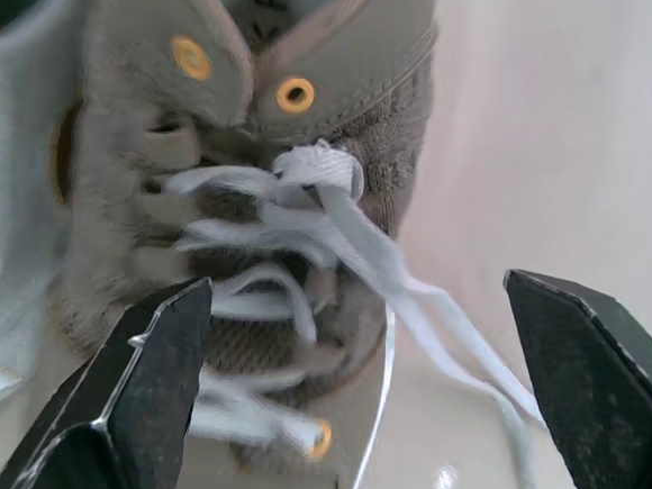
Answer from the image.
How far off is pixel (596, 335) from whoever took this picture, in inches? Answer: 2.7 in.
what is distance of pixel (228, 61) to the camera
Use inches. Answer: 2.9 in.
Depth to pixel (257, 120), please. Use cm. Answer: 8.9 cm.
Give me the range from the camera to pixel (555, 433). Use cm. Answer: 8.0 cm.
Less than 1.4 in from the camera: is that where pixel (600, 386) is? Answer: No.
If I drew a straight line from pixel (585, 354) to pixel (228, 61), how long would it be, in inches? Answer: 3.0 in.
